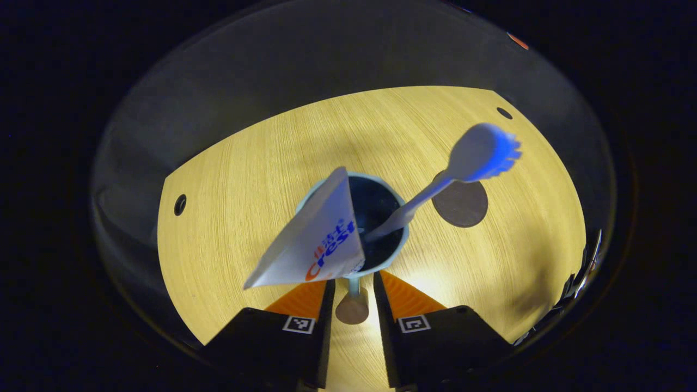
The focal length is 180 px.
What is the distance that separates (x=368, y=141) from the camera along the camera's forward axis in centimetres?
34.7

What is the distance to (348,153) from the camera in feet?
1.120

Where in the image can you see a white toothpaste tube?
(316, 239)

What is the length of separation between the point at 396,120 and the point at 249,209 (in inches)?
15.78

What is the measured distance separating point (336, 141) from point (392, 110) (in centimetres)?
17.5

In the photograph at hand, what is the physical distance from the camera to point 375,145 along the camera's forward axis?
0.342 metres

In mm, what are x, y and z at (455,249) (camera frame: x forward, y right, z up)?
(249, 185, -99)

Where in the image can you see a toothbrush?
[468,158]

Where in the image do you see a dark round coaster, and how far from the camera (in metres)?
(463, 204), 0.274 metres

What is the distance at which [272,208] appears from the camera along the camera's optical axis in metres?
0.316

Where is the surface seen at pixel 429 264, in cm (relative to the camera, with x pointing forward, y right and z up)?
(24.5, 13.3, -12.1)

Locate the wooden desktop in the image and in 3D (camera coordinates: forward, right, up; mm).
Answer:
(228, 207), at (325, -268, -20)

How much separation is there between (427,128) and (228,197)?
0.500 metres

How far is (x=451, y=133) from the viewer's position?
350 millimetres

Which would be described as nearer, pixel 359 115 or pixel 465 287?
pixel 465 287

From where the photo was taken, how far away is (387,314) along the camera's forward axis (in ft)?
0.228

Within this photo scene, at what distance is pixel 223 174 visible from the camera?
349 millimetres

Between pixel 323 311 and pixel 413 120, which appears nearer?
pixel 323 311

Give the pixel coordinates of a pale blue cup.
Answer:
(402,235)

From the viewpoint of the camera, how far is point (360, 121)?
0.363m

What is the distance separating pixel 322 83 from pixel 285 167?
0.213 metres

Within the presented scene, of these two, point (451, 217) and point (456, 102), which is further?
point (456, 102)
